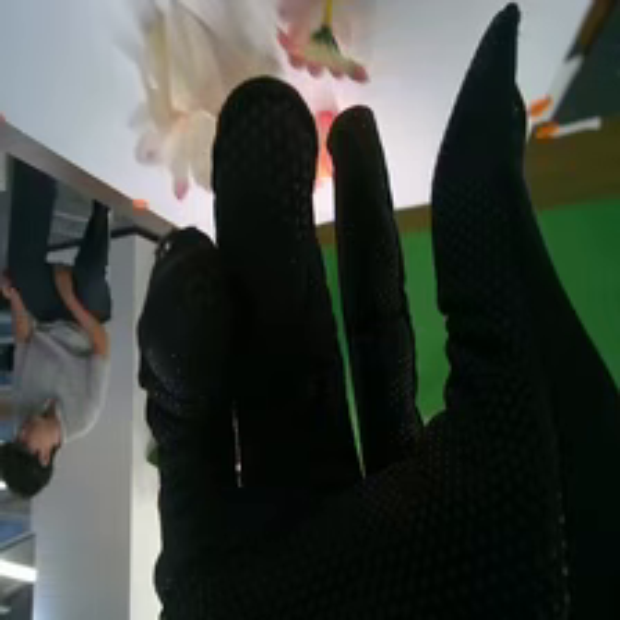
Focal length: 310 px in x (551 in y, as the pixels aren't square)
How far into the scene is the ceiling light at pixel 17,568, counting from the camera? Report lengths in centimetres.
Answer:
The distance between the lens and the ceiling light at pixel 17,568 is 334.0 centimetres.
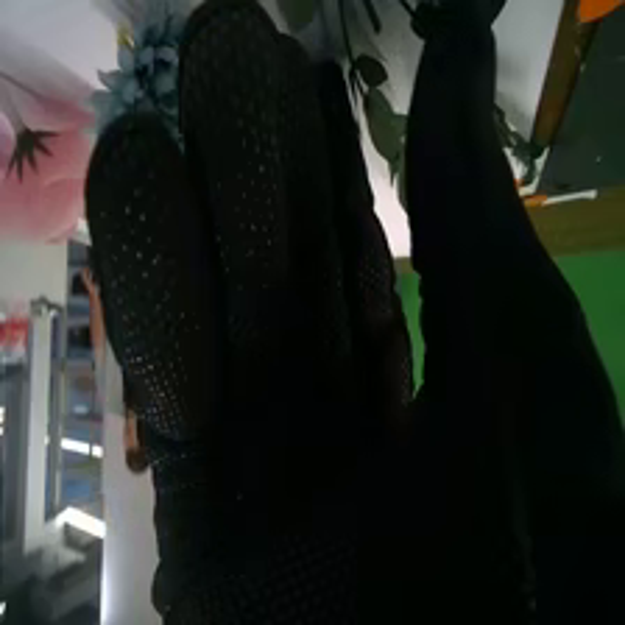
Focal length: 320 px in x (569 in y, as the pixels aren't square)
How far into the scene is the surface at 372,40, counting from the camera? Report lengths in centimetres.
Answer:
The distance between the lens and the surface at 372,40 is 9.5 centimetres.
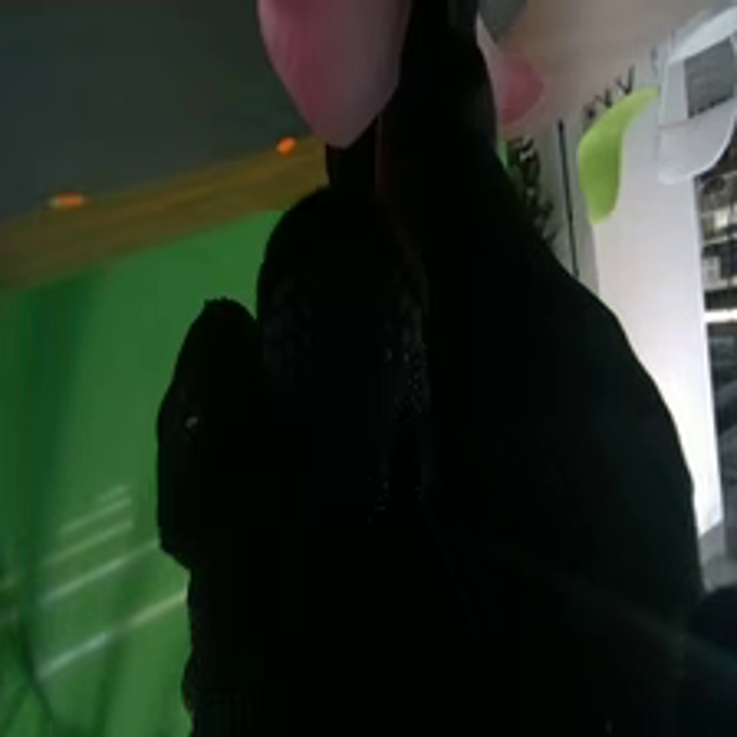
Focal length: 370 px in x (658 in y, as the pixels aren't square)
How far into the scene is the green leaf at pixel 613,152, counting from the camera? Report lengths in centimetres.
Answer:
The distance between the lens and the green leaf at pixel 613,152 is 255.3 centimetres.
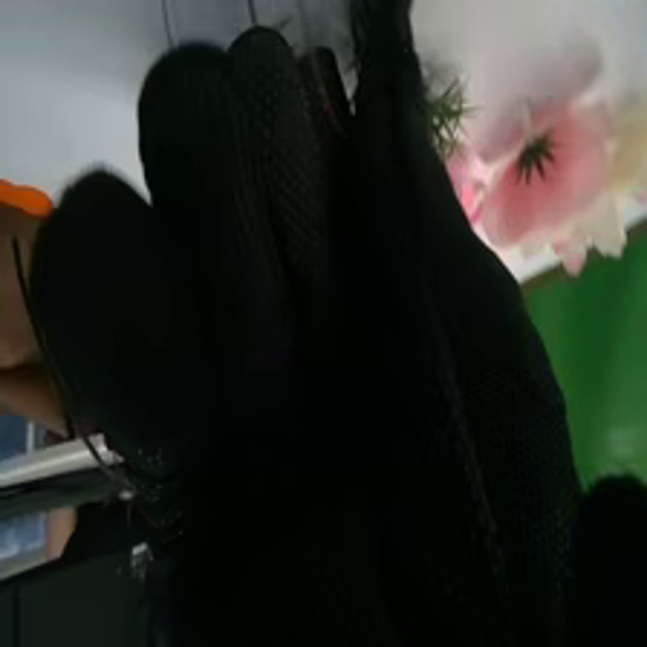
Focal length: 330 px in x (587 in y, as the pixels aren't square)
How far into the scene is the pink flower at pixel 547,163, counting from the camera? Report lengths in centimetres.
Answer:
The distance between the lens and the pink flower at pixel 547,163 is 14.1 centimetres.
